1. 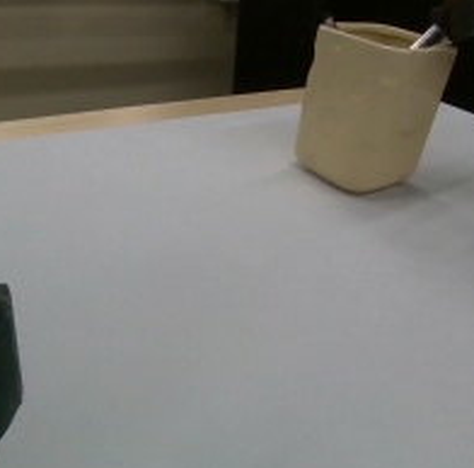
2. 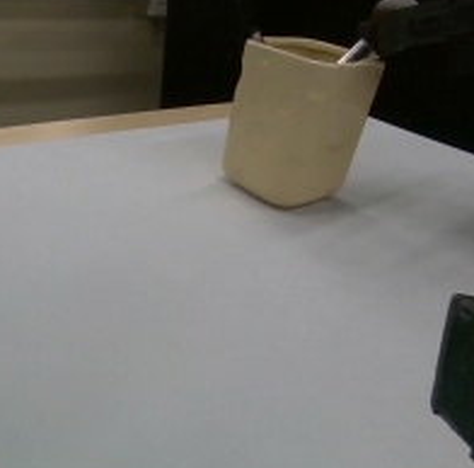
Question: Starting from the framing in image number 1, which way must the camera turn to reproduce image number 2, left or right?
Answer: Right.

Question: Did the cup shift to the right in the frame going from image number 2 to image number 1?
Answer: Yes.

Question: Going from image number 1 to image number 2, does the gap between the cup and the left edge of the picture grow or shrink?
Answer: Shrink.

